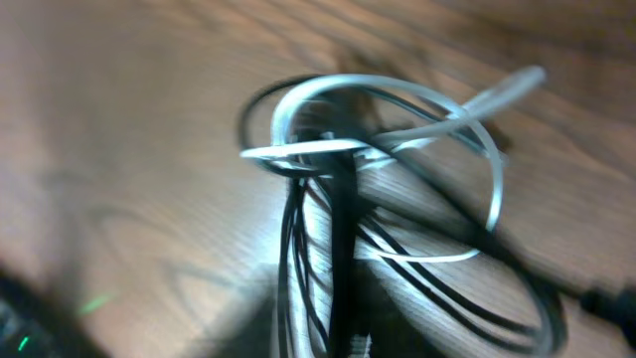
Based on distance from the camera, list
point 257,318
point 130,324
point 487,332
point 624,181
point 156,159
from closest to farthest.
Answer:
point 257,318 < point 624,181 < point 487,332 < point 156,159 < point 130,324

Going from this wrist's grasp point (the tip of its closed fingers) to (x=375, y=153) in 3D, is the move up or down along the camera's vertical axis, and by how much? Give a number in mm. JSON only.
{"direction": "up", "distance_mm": 50}

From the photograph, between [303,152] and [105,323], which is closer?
[303,152]

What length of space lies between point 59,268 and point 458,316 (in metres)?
0.438

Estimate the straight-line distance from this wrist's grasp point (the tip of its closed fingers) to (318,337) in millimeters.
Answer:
168

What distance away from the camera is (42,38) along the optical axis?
0.332m

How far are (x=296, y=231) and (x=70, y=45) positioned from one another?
0.296 m

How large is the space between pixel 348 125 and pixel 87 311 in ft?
1.241

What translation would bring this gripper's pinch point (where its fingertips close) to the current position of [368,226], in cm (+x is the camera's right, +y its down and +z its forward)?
(3.6, -0.2, 12.1)

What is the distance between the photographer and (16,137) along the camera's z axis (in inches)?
14.92

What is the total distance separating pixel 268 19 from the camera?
226 millimetres

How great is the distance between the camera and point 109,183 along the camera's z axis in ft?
1.055

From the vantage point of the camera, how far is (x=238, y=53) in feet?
0.785

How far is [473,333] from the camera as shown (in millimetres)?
200

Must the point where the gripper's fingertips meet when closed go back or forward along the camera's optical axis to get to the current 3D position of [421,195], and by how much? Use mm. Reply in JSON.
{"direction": "forward", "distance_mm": 105}

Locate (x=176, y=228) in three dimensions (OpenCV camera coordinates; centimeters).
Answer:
(-12.6, 4.6, 29.2)

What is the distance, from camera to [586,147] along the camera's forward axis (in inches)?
6.46

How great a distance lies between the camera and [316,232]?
23.2 cm

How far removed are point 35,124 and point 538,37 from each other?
472 mm

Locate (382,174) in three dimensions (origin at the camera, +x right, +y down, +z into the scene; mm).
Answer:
(43, -2, 208)

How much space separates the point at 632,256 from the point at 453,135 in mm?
106

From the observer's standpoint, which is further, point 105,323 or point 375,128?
point 105,323

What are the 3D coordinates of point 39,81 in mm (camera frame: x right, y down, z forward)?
(-297, -104, 345)

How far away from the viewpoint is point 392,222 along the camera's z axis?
0.687ft

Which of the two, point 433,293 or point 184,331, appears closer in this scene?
point 433,293

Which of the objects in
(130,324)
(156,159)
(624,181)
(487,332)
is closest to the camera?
(624,181)

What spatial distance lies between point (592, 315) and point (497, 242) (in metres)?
0.059
